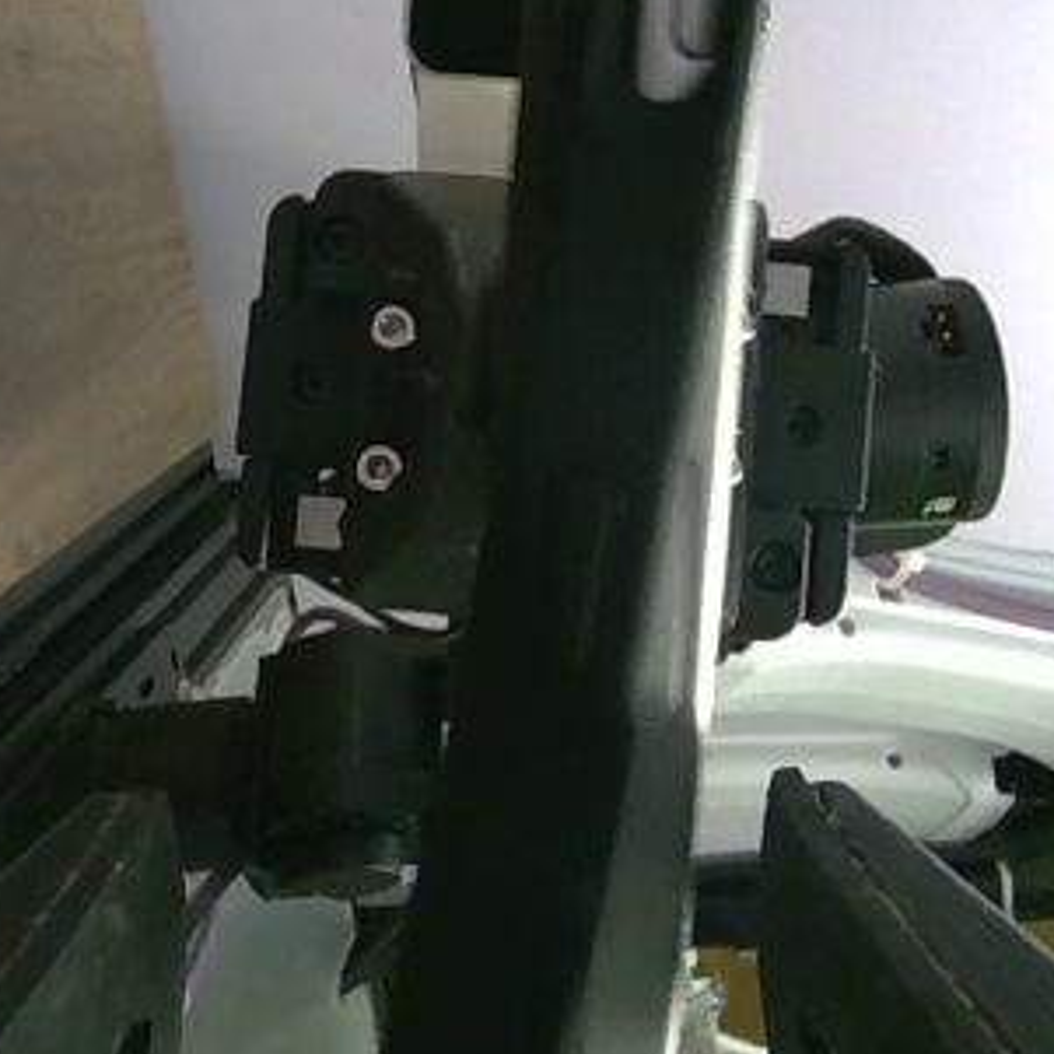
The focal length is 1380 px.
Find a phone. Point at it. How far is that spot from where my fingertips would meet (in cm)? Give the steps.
Where the fingertips would meet: at (471, 865), depth ≈ 9.5 cm
Phone: at (642, 215), depth ≈ 8.0 cm
Ahead = object depth − fingertip depth = 8.0 − 9.5 = -1.5 cm
Right of the fingertips ≈ 1.0 cm
Down from the fingertips ≈ -4.3 cm
Distance = √(ahead² + right² + down²) = √((-1.5)² + 1.0² + (-4.3)²) = 4.7 cm
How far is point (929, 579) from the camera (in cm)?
40.3
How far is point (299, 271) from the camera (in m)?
0.23
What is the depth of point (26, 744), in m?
0.48
